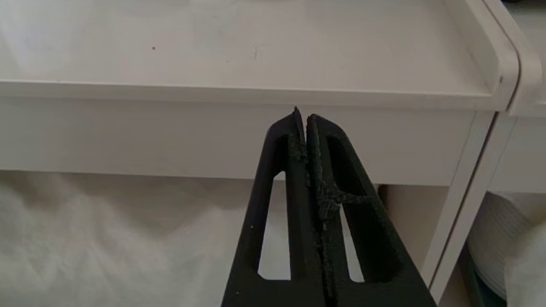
the spot at 317,106 depth value - 38 cm
estimated depth of the spot at 183,242 - 65 cm
depth to the spot at 74,230 - 66 cm
